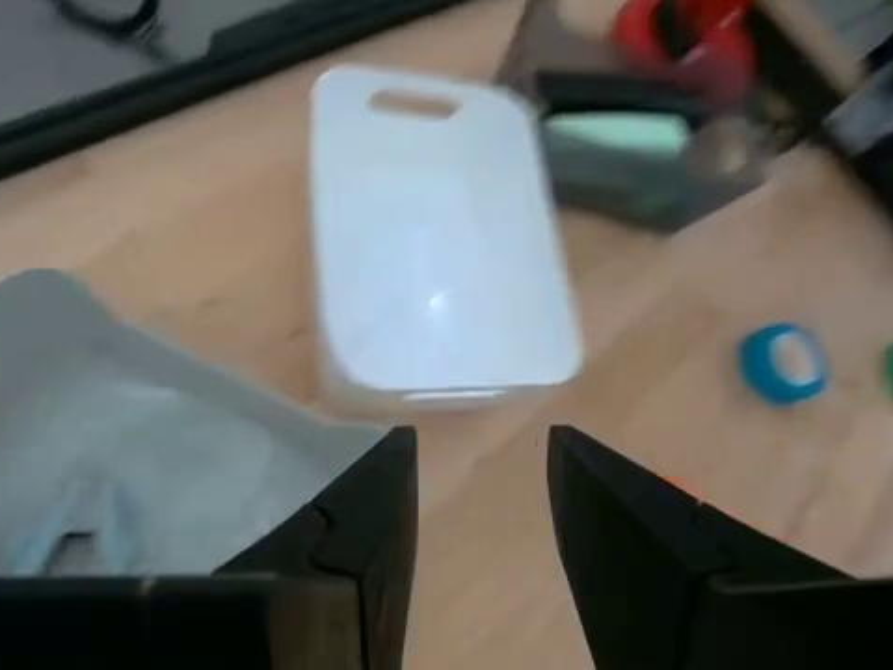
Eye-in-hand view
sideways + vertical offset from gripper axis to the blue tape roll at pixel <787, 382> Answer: right by 27 cm / down by 13 cm
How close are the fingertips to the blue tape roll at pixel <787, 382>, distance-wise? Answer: approx. 44 cm
